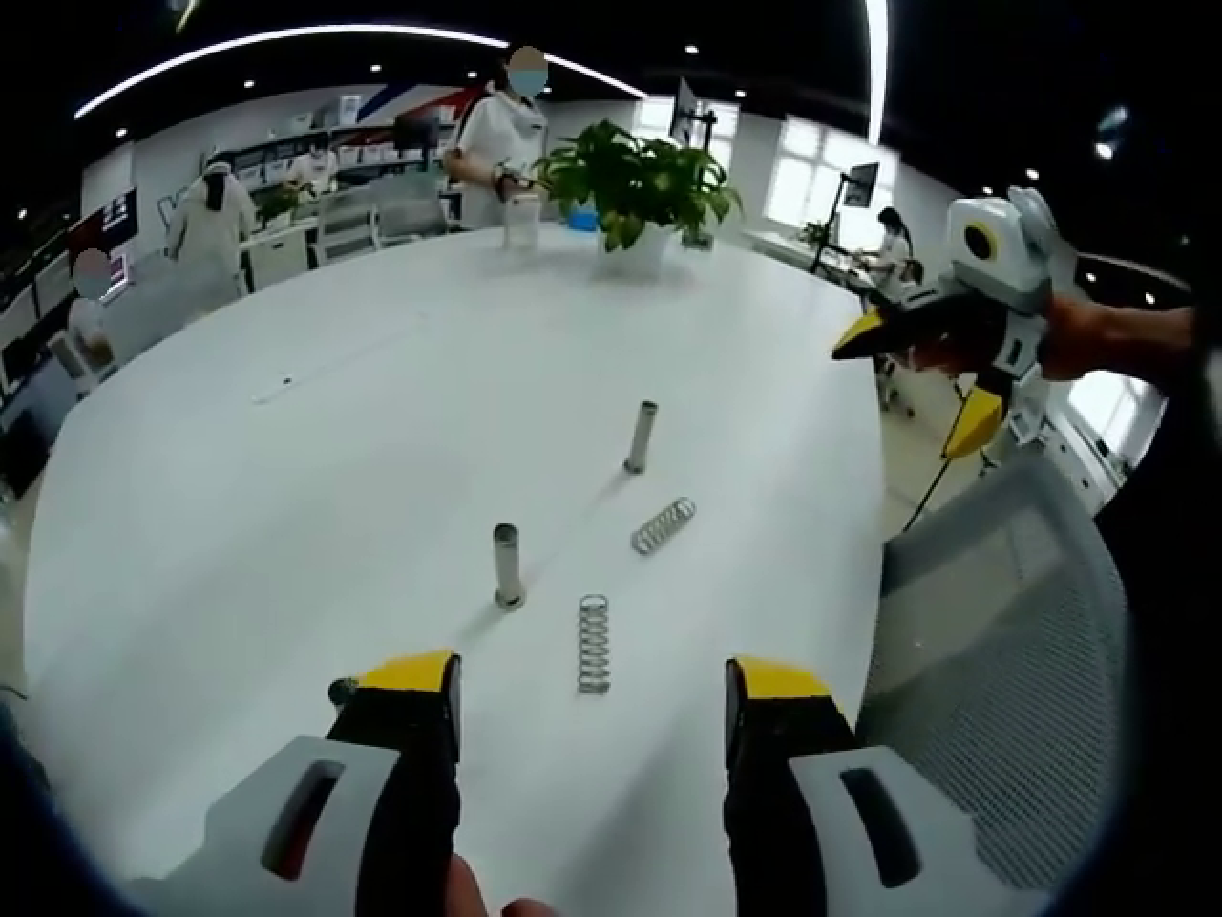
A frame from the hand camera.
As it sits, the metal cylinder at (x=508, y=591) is 5.7 centimeters tall.
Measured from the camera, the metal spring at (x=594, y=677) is 18.5 centimeters away.
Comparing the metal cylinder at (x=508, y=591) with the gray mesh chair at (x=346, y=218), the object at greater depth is the gray mesh chair.
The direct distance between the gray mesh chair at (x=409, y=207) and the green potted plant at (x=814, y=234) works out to 342.5 centimeters.
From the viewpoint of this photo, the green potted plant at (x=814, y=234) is 292.9 centimeters away.
